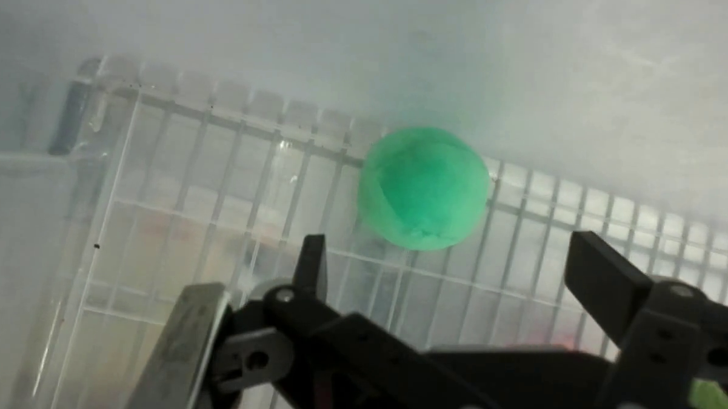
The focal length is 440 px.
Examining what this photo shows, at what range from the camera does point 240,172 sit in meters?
0.256

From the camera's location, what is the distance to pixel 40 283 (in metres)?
0.239

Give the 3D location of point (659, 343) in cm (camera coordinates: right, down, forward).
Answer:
(5.9, 2.8, 8.8)

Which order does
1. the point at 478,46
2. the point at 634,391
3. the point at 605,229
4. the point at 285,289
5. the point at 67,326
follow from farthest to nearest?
1. the point at 605,229
2. the point at 67,326
3. the point at 478,46
4. the point at 285,289
5. the point at 634,391

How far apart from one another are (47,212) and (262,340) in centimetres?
19.5

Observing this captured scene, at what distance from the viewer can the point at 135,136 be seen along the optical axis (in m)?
0.248

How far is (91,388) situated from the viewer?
243mm

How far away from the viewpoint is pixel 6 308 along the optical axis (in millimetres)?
236

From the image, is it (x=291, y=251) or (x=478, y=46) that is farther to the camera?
(x=291, y=251)

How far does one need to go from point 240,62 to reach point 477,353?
7.24 inches

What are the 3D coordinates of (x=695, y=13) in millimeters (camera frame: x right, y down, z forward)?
(92, -53, 122)

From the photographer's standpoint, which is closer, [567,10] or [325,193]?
[567,10]

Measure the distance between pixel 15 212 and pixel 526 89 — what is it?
0.262 m

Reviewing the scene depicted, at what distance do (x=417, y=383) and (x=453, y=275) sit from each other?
203mm

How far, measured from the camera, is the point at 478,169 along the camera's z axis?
211mm

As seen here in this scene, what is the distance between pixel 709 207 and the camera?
0.276 meters

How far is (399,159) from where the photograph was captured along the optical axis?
0.206 m

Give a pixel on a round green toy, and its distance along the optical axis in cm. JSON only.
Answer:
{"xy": [424, 189], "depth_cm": 20.0}
